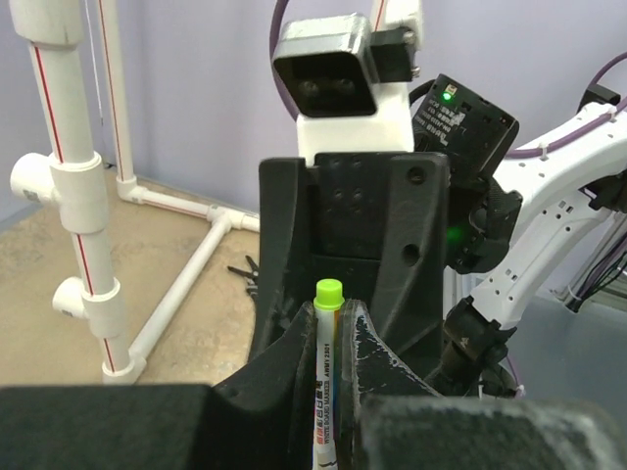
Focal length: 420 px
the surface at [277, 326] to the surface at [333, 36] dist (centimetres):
12.2
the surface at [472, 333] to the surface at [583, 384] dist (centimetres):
28.9
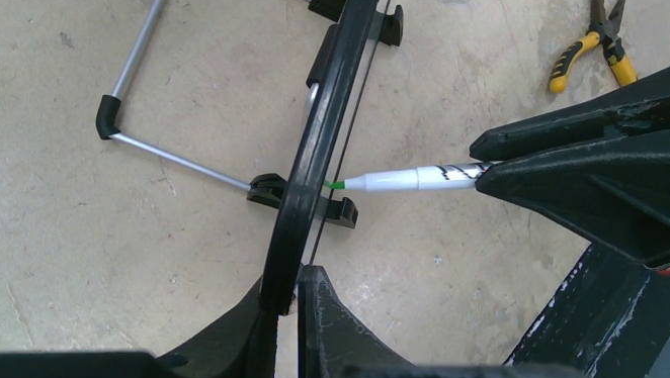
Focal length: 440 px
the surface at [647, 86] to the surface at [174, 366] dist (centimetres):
17.7
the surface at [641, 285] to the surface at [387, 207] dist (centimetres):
25.7
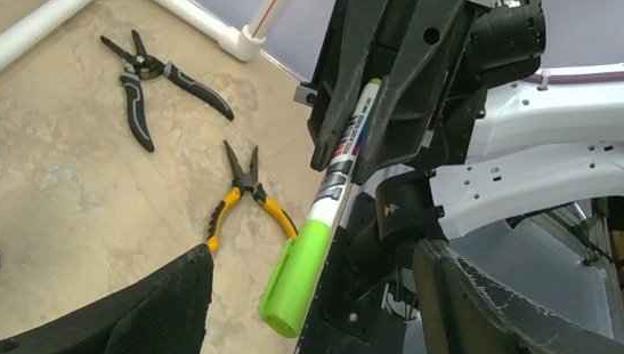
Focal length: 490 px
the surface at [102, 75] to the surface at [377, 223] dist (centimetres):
35.0
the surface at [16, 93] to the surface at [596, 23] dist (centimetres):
69.0
